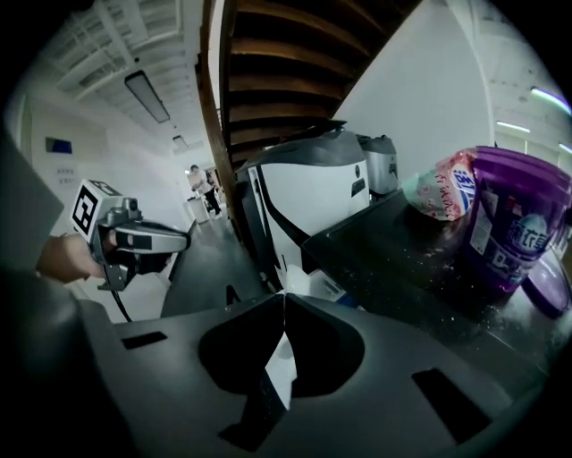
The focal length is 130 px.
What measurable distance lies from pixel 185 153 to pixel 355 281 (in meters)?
4.878

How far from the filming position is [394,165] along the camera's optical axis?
2.750 feet

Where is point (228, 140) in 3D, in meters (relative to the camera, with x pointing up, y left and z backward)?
(0.873, 0.562, -1.156)

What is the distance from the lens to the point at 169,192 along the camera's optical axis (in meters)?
2.668

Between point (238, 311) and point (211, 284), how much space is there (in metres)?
1.667

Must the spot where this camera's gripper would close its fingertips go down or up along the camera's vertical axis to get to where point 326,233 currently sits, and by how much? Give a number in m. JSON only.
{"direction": "up", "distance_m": 0.041}

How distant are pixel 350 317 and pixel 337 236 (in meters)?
0.206

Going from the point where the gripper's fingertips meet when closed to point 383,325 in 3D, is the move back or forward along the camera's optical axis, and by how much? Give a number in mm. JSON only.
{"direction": "back", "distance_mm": 60}

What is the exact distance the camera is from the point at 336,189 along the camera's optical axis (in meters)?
0.437

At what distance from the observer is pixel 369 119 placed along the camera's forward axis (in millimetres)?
997

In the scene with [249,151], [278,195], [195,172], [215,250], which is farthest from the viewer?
[195,172]

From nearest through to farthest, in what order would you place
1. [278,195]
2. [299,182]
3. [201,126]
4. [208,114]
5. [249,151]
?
[299,182] < [278,195] < [208,114] < [249,151] < [201,126]

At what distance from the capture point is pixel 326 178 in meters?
0.414

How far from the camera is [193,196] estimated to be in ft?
12.457

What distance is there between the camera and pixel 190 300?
3.973ft

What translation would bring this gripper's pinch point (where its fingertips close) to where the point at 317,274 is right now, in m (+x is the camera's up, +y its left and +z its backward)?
(-0.035, -0.070, -0.138)

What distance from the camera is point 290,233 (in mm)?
553

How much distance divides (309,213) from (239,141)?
48.69 inches

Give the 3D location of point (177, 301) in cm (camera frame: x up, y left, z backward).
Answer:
(-86.0, 124.3, -120.1)

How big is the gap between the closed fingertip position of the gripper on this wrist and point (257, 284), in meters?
1.273

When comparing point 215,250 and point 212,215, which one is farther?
point 212,215

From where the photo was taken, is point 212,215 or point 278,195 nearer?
point 278,195

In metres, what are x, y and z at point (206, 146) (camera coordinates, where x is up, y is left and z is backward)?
(2.521, 2.420, -3.437)

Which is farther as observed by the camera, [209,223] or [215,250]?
[209,223]

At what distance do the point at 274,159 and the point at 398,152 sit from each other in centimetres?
128.5

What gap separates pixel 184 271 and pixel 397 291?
94.51 inches

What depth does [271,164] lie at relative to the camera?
0.467 metres
